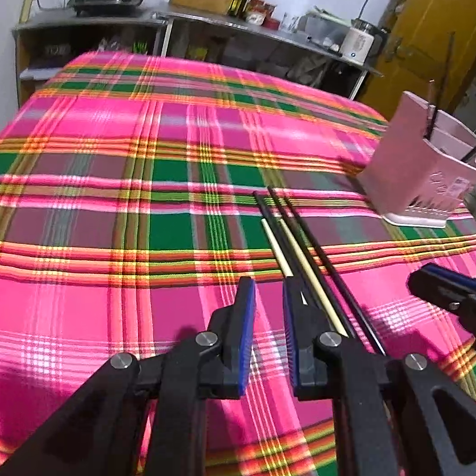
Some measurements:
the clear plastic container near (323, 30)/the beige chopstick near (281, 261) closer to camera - the beige chopstick
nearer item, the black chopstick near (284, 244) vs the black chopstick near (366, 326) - the black chopstick near (366, 326)
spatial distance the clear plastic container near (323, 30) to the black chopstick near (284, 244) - 1.509 meters
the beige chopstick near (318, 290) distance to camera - 0.216 meters
